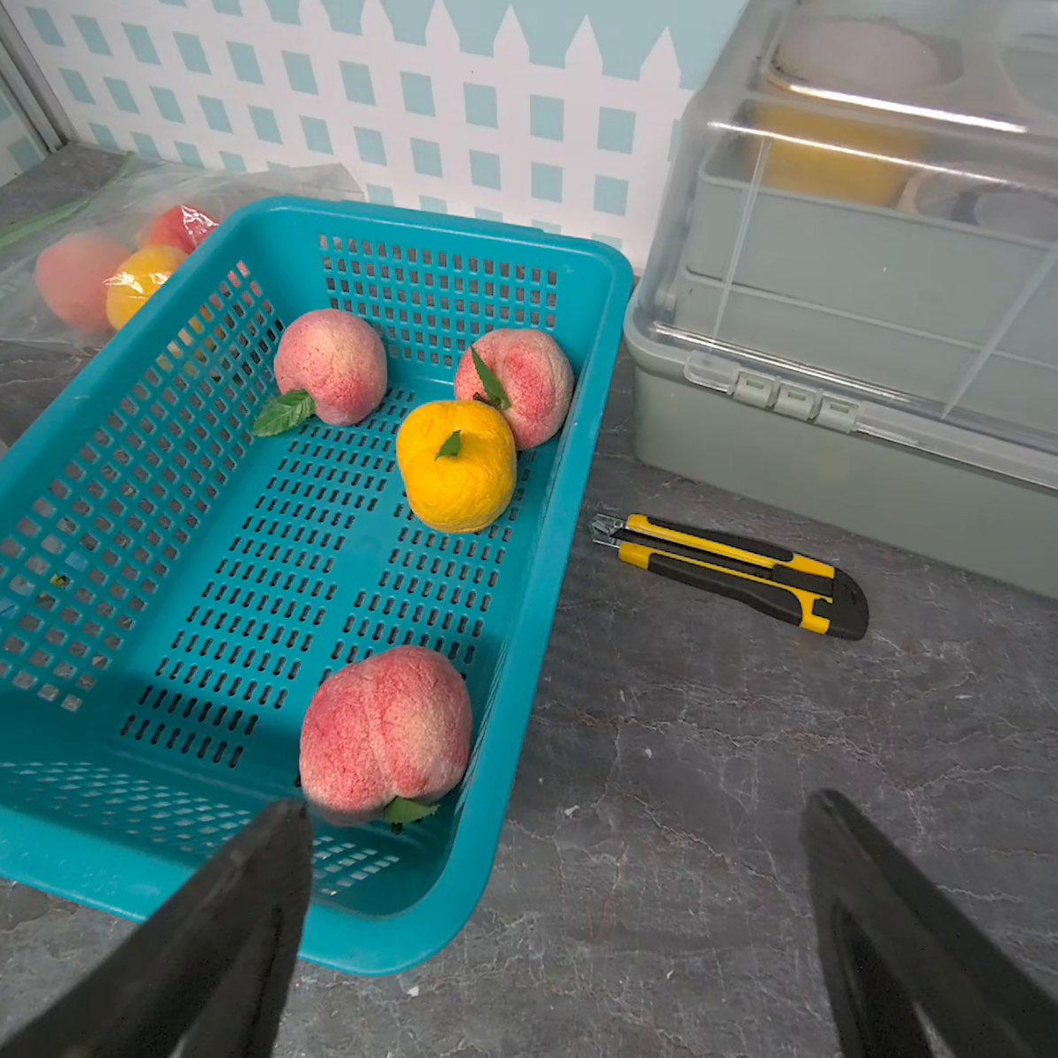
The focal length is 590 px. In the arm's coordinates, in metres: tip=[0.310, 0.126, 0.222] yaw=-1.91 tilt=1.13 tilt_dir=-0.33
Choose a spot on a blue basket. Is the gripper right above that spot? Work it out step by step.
Blue basket: at (50, 711)
Going straight down, the gripper lands at: (554, 952)
Gap right in the image ≈ -0.248 m
Gap up in the image ≈ 0.085 m
Image right, in the arm's axes = (cos(yaw), sin(yaw)) = (cos(-1.91), sin(-1.91)) = (-0.333, -0.943)
Image up, in the arm's axes = (-sin(yaw), cos(yaw)) = (0.943, -0.333)
Move = gap right × image right + gap up × image up = -0.248 × (-0.333, -0.943) + 0.085 × (0.943, -0.333) = (0.163, 0.206) m
New position = tip + move = (0.310, 0.126) + (0.163, 0.206) = (0.473, 0.332) m
Distance to move = √(0.163² + 0.206²) = 0.263 m
Lined up (within 0.02 m)? 0.263 ≥ 0.02, so no
